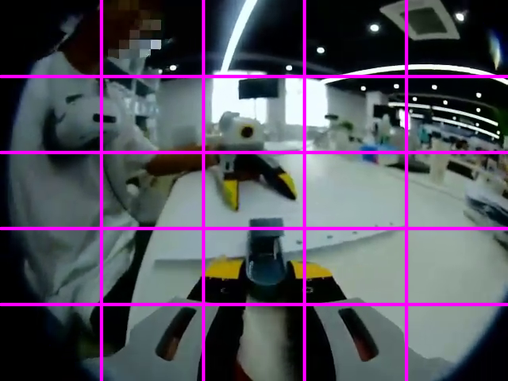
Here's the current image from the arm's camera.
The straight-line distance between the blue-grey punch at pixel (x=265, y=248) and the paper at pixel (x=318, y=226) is 9.3 cm.
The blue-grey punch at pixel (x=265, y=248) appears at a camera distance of 12.0 cm.
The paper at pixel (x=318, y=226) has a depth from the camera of 18.8 cm.
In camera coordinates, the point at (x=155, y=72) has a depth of 251.8 cm.
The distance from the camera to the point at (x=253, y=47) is 303.0 cm.
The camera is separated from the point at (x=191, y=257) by 14.0 cm.
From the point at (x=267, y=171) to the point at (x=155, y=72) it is 406.3 cm.
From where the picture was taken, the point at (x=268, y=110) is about 438.3 cm away.
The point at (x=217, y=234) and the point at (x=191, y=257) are 4.5 cm apart.
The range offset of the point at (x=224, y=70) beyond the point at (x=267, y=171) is 343.5 cm.
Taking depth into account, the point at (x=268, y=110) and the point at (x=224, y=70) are 170.4 cm apart.
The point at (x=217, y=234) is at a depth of 18.0 cm.
